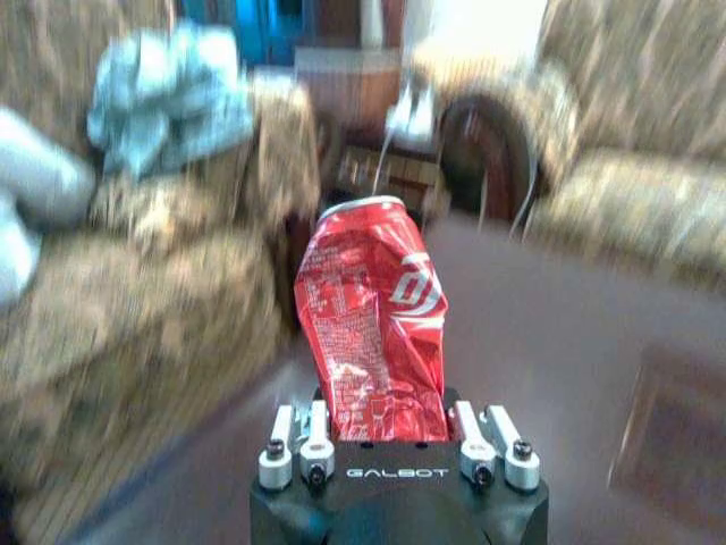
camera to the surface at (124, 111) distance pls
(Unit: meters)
About 0.907 m.
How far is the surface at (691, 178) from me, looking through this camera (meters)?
I'd say 1.138 m.
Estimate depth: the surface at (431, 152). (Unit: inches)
Looks like 53.2 in.
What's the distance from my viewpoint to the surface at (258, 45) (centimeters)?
233.1 cm, roughly.
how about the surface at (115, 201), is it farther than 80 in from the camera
no
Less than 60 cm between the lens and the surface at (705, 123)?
no
